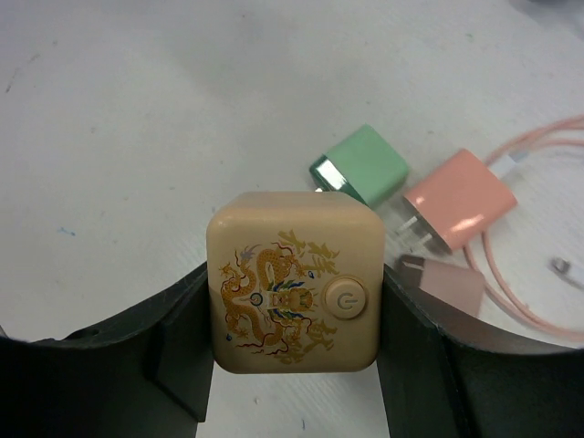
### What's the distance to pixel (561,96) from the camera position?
21.2 centimetres

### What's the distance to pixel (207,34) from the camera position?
26.7 centimetres

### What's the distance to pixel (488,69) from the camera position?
22.3 centimetres

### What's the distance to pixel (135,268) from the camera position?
24.7 centimetres

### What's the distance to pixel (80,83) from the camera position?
28.3 centimetres

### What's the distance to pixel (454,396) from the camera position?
6.5 centimetres

